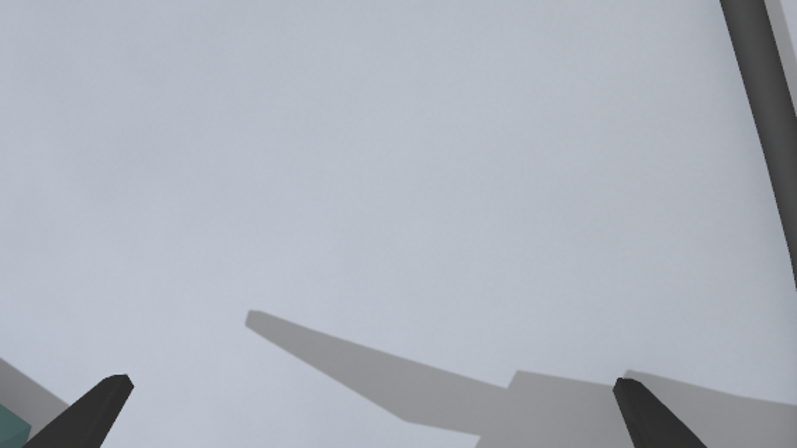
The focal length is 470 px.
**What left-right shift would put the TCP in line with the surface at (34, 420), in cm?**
left by 11.1 centimetres

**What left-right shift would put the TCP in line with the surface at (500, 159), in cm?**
right by 2.7 centimetres

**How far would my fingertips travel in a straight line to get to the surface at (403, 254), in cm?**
3.0 centimetres

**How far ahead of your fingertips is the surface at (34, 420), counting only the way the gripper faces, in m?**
0.020 metres

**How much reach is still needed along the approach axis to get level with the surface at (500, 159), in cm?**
2.8 centimetres

